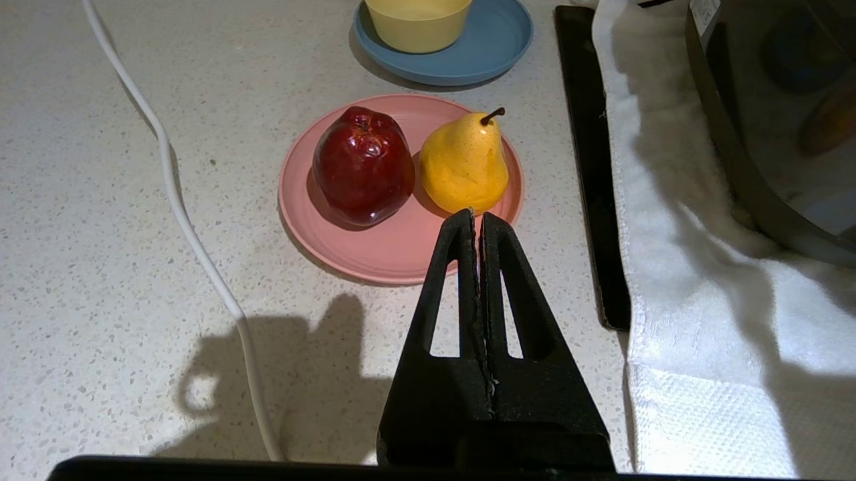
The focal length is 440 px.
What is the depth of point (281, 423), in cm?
27.1
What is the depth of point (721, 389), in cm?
29.3
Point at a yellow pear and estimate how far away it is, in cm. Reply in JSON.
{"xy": [462, 157], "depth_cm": 30.8}
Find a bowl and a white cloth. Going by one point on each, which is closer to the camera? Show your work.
Bowl: pixel (417, 24), depth ~ 43.9 cm
White cloth: pixel (741, 358), depth ~ 30.3 cm
Depths: 30.3 < 43.9
Closer: white cloth
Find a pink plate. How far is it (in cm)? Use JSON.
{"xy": [382, 252], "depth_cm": 33.4}
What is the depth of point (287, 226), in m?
0.349
